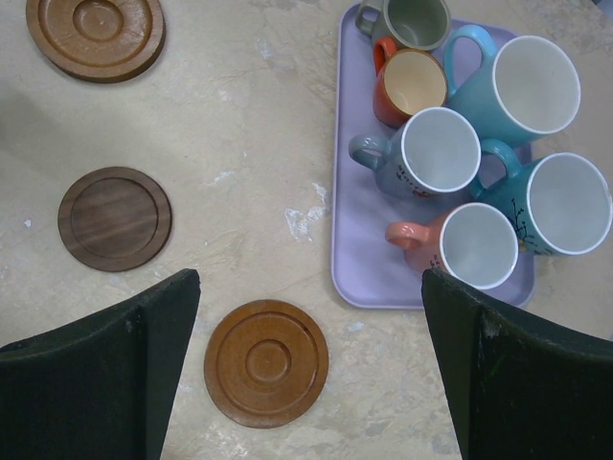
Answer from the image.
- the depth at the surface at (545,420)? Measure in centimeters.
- 7.1 cm
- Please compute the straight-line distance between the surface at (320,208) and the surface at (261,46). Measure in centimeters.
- 16.8 cm
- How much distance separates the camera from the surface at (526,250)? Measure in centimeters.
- 31.5 cm
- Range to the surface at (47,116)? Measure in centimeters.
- 31.8 cm
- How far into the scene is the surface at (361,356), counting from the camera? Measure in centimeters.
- 35.7 cm
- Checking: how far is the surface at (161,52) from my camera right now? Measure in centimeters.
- 34.3 cm
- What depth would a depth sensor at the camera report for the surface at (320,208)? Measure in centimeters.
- 36.2 cm
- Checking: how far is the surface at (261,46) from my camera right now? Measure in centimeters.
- 36.4 cm
